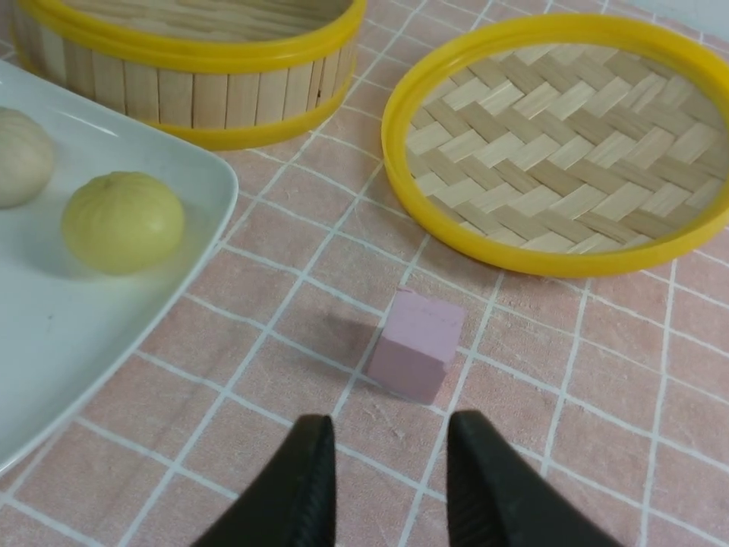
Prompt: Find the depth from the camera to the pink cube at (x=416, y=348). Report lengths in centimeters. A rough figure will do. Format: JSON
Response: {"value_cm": 30}

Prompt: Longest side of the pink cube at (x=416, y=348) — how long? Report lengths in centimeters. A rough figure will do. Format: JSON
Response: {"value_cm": 5}

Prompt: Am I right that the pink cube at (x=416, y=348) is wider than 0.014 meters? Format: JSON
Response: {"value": true}

